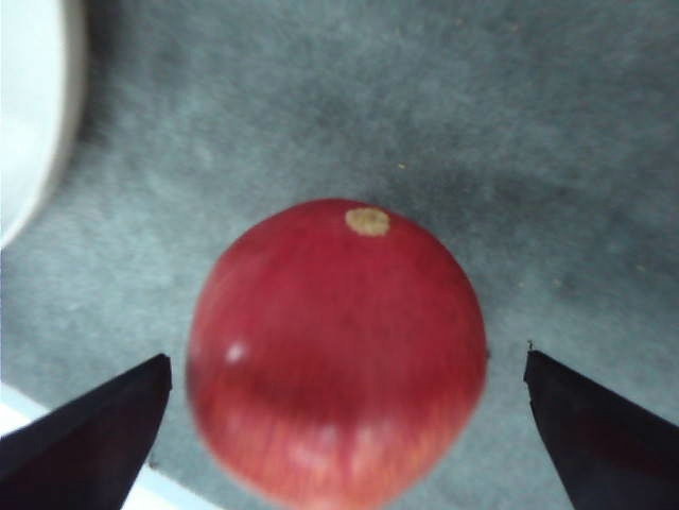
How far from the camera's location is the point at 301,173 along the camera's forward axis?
0.17m

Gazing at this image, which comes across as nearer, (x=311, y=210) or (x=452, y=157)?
(x=311, y=210)

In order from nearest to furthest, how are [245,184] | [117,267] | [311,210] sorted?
[311,210]
[245,184]
[117,267]

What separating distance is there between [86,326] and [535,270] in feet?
0.62

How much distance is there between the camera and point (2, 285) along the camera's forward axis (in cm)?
22.3

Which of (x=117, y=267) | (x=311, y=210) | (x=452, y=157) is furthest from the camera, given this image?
(x=117, y=267)

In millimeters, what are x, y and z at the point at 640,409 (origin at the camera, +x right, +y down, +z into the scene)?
(56, 30, 93)

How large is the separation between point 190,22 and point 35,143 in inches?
3.18

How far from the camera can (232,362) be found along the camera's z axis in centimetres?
10.5

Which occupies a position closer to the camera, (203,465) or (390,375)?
(390,375)

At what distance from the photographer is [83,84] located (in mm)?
165

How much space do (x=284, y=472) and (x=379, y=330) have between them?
36 mm

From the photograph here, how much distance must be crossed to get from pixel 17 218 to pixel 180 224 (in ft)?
0.18

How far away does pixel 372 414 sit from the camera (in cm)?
10.2

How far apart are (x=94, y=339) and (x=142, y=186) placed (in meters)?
0.08

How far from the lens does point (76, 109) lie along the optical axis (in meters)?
0.17

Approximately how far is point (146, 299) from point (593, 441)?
6.76 inches

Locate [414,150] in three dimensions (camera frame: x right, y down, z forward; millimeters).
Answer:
(21, -33, 154)

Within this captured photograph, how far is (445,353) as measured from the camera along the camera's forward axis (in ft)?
0.37

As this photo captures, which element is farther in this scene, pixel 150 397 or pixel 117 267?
pixel 117 267

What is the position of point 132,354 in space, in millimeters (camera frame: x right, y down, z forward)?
(-95, 44, 212)

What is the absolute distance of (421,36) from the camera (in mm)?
144

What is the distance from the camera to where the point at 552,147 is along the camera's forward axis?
0.466 feet
